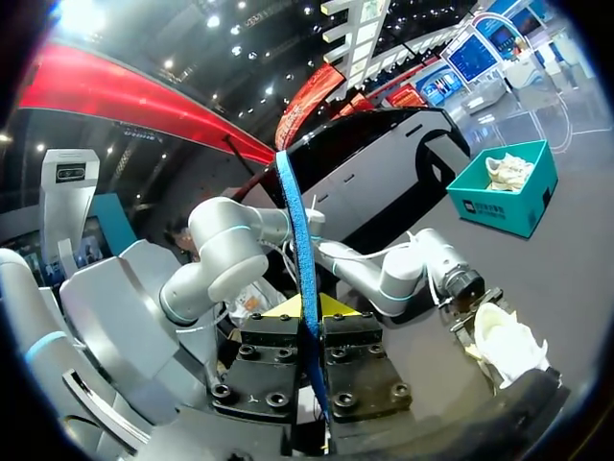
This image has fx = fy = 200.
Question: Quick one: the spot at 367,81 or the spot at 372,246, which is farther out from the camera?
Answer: The spot at 367,81 is further away.

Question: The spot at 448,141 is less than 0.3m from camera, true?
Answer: no

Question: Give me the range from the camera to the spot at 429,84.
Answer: About 5.24m from the camera.

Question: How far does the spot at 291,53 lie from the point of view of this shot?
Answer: About 4.67m.

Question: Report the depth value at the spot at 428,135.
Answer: The camera is 2.32m from the spot at 428,135.

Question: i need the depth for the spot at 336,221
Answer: The depth is 2.63m.

